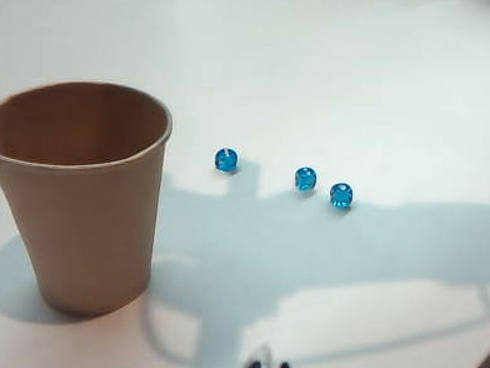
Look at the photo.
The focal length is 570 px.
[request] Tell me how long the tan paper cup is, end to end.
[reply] In real life, the tan paper cup is about 108 mm long.
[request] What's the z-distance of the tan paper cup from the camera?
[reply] Measured from the camera, the tan paper cup is 283 mm away.
